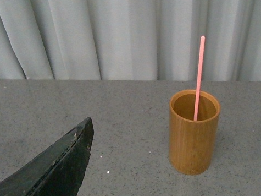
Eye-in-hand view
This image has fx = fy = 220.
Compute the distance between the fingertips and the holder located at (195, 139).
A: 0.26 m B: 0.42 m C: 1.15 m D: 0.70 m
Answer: A
